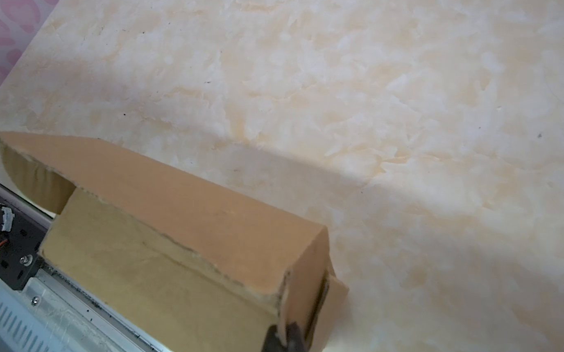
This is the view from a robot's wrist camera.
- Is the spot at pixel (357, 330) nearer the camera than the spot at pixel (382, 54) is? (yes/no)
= yes
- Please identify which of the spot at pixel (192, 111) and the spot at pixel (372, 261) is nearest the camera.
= spot at pixel (372, 261)
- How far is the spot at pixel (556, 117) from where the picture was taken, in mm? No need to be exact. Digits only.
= 246
